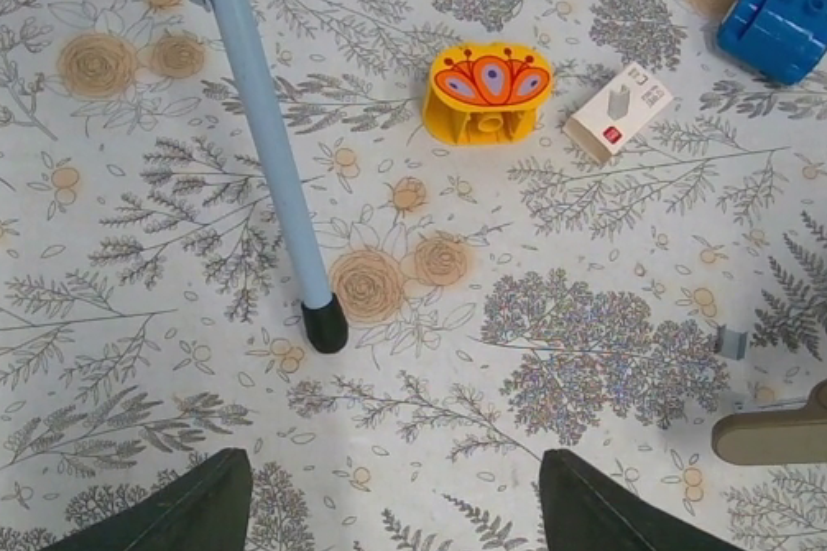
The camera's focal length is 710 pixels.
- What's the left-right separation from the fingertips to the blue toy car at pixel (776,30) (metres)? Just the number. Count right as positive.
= +0.204
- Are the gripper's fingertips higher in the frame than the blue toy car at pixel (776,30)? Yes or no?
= No
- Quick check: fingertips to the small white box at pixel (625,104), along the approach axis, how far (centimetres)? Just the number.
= 27.0
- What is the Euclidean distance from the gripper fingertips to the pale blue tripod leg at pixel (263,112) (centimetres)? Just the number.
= 16.9
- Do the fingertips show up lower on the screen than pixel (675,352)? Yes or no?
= Yes
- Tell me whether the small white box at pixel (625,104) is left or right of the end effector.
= right
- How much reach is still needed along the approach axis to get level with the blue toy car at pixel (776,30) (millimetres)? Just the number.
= 308
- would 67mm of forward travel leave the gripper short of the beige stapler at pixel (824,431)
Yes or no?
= Yes
